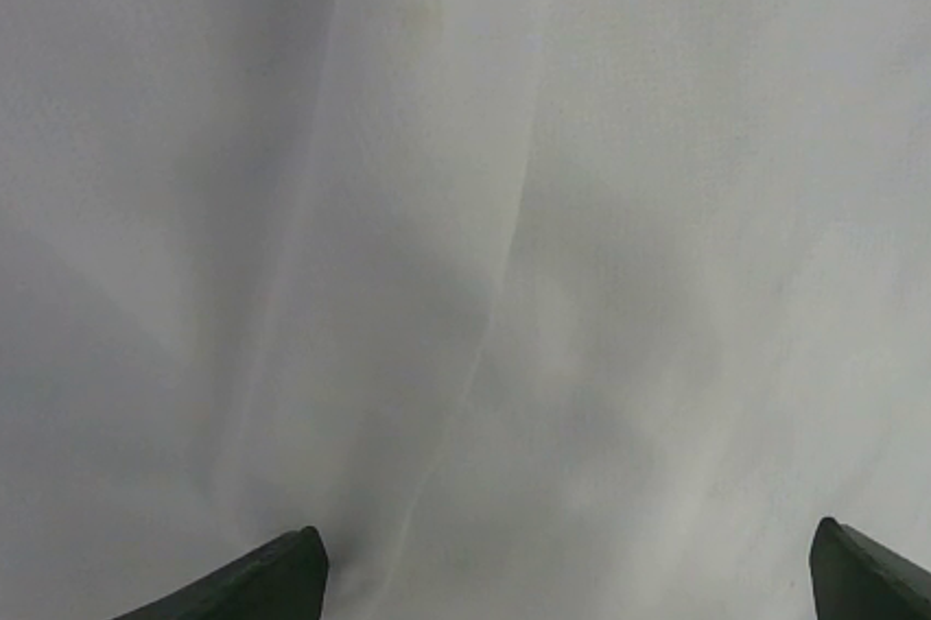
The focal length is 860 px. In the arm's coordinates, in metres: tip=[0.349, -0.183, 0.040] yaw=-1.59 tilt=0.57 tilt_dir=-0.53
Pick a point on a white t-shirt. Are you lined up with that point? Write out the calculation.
White t-shirt: pixel (584, 350)
Spot straight below the gripper: (519, 477)
Gap right in the image ≈ 0.013 m
Gap up in the image ≈ 0.026 m
Image right, in the arm's axes = (cos(yaw), sin(yaw)) = (cos(-1.59), sin(-1.59)) = (-0.019, -1.000)
Image up, in the arm's axes = (-sin(yaw), cos(yaw)) = (1.000, -0.019)
Move = gap right × image right + gap up × image up = 0.013 × (-0.019, -1.000) + 0.026 × (1.000, -0.019) = (0.026, -0.013) m
Target = tip + move = (0.349, -0.183) + (0.026, -0.013) = (0.375, -0.196) m
Distance to move = √(0.026² + (-0.013)²) = 0.029 m
Lined up (within 0.02 m)? 0.029 ≥ 0.02, so no
